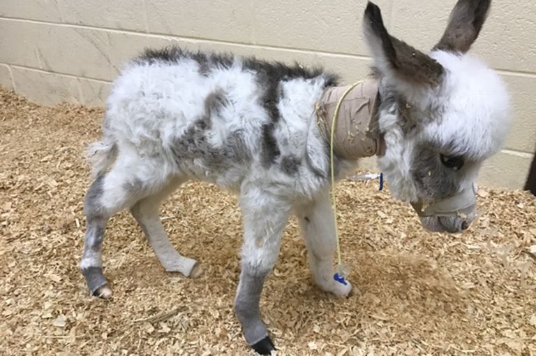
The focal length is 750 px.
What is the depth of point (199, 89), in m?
1.51
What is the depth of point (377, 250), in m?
1.99
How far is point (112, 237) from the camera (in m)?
2.03
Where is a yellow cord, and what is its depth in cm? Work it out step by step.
Location: (333, 170)
Endpoints: (339, 272), (352, 84)
Size in pixels = sqrt((352 - 339)^2 + (272 - 84)^2) = 188 px
True size ≈ 35.0 cm
Distance from the camera = focal length * true size / size in pixels = 750 * 35.0 / 188 = 139.6 cm
